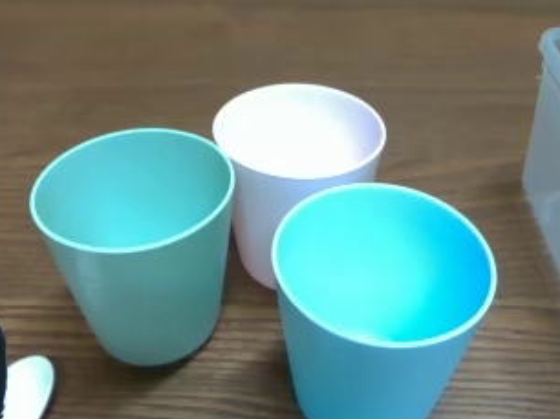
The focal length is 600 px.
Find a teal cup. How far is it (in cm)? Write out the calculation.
Position in the image: (130, 194)
Edge pixels: (132, 130), (132, 363)
Span in the image = 363 - 130 = 233 px
Physical span: about 9.9 cm
Depth = focal length * physical span / span in the image = 600 * 9.9 / 233 = 25.5 cm
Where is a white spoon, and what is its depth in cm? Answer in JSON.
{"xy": [30, 374], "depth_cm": 25.0}
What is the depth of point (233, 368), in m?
0.262
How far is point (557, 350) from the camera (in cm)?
27.5
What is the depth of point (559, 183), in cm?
31.4
